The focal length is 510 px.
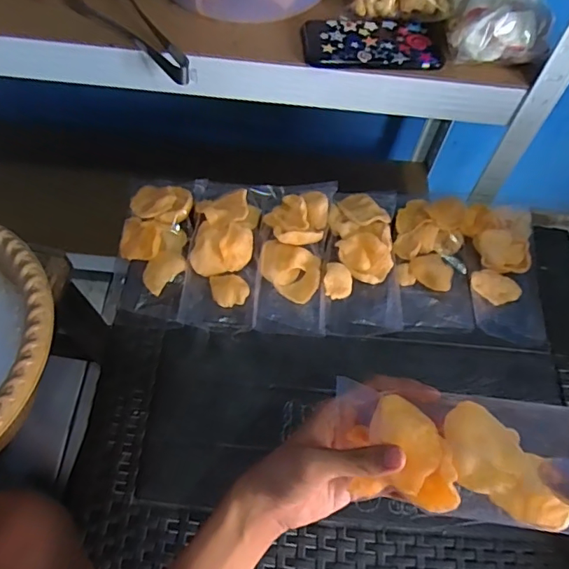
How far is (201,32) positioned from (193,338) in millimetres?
323

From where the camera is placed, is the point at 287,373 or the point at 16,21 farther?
the point at 16,21

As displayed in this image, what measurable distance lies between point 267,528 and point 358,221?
36.3cm

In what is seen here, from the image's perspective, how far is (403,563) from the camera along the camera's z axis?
43.8 cm

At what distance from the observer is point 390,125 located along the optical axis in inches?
40.46

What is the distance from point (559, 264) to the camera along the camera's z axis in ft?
2.007

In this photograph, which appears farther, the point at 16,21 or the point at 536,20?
the point at 16,21

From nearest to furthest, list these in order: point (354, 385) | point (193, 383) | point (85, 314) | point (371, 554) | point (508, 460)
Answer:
point (508, 460)
point (354, 385)
point (371, 554)
point (193, 383)
point (85, 314)

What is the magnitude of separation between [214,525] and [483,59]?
1.683 feet

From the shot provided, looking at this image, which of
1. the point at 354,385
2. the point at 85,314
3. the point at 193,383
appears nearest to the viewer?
the point at 354,385

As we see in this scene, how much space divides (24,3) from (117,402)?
1.566 ft

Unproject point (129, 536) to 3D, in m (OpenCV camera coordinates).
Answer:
(-0.138, 0.225, 0.436)

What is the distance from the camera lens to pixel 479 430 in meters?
0.321

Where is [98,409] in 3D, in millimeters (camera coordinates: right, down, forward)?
(-185, 124, 494)

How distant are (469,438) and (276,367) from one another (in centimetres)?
24.3

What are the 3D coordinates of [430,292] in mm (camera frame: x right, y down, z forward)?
(168, 11, 584)

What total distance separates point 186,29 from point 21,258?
0.296 meters

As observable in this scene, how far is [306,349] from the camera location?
54.3cm

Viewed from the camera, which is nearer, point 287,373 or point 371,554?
point 371,554

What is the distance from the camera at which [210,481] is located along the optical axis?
476mm

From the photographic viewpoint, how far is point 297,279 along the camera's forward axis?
579 millimetres

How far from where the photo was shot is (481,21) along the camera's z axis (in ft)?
1.739

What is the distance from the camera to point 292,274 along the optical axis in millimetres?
579
